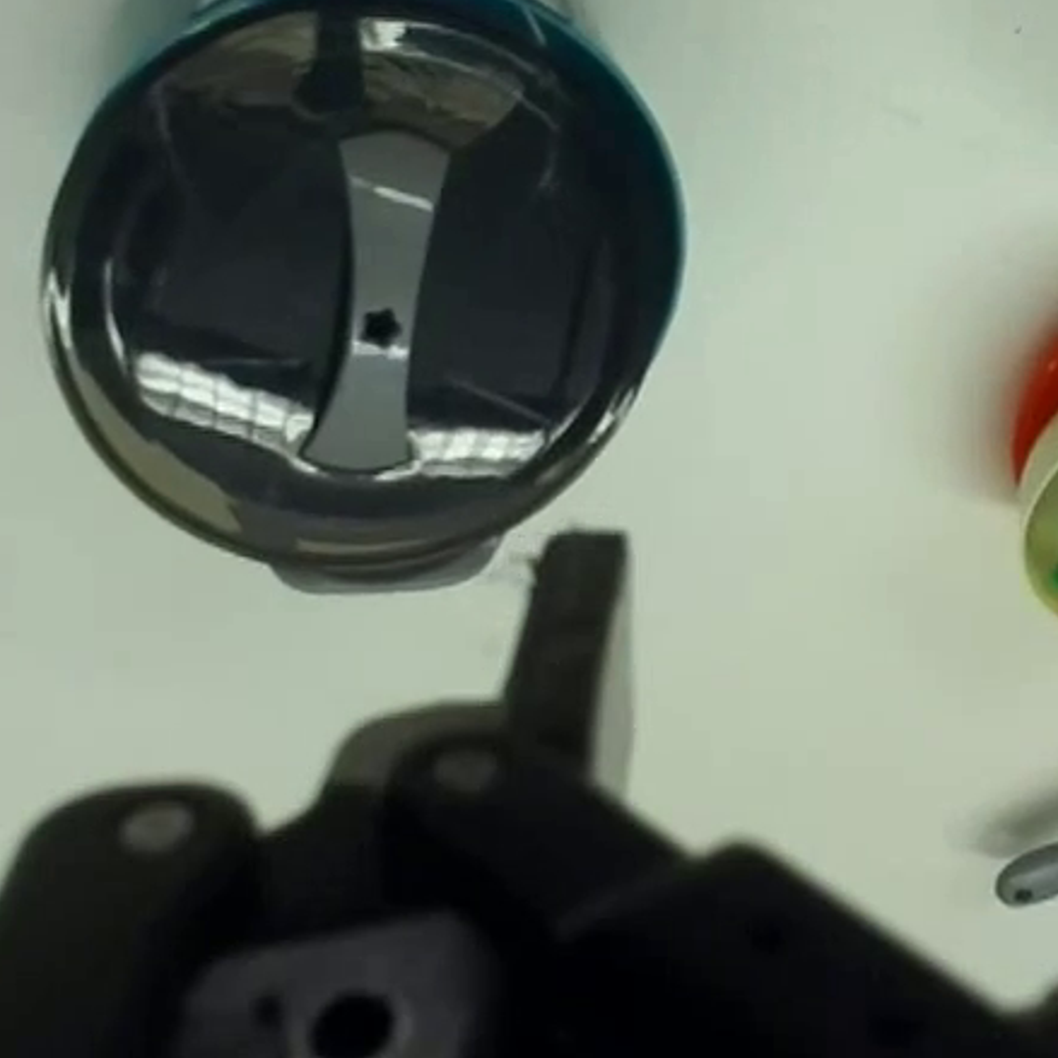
I need the width of the lid @ <369, 225>. Measure in inches.
4.7 inches.
From where this photo was taken, how far away is the lid @ <369, 225>? Measure in inches.
12.5 inches.
